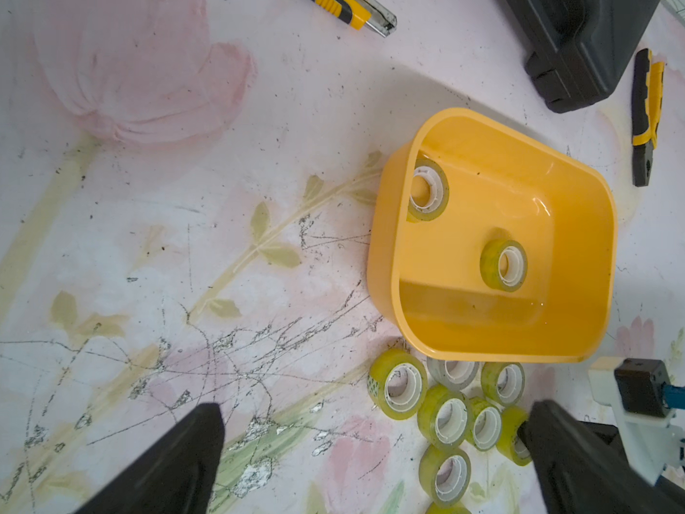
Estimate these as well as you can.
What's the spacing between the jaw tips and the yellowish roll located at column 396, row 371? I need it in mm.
Distance is 188 mm.
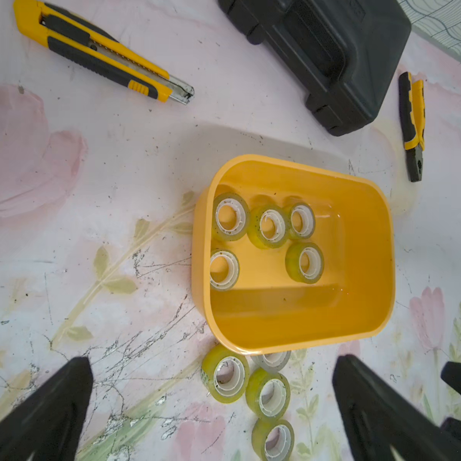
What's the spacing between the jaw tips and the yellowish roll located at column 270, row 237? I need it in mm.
Distance is 219 mm.
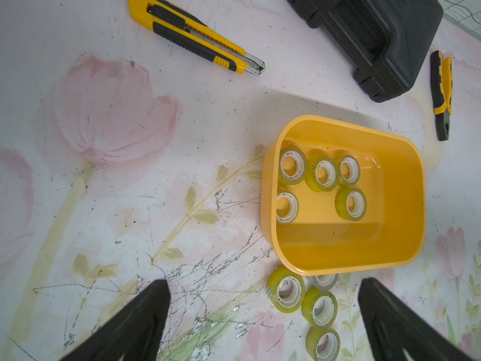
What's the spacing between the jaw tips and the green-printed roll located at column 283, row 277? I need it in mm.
Distance is 173 mm.
